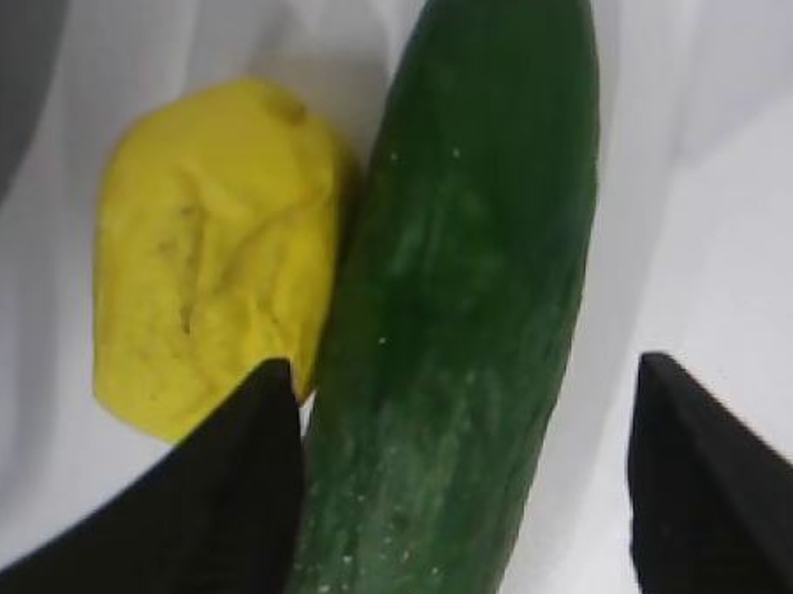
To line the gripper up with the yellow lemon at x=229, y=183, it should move 4.2 cm left and 1.4 cm up.
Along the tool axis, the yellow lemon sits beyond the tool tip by 5.5 cm.
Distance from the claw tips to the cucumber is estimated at 3.5 cm.
